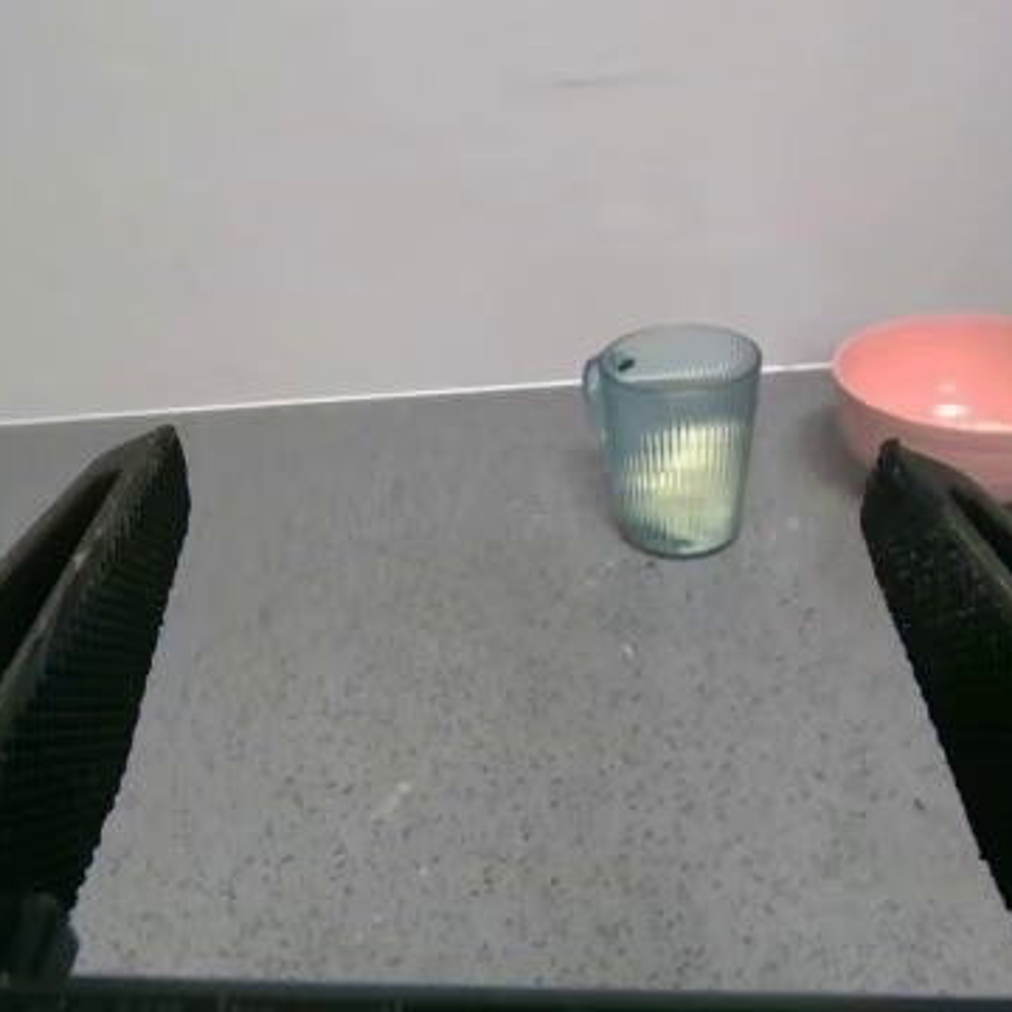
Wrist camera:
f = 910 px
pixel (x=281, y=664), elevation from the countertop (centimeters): 0.0
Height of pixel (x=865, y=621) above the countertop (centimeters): 0.0
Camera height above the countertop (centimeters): 31.7
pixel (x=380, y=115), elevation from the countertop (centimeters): 21.1
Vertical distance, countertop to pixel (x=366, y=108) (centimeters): 21.7
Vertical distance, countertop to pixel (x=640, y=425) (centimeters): 9.0
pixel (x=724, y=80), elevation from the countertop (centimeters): 20.5
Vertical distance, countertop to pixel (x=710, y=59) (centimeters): 21.9
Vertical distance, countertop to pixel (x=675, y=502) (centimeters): 4.5
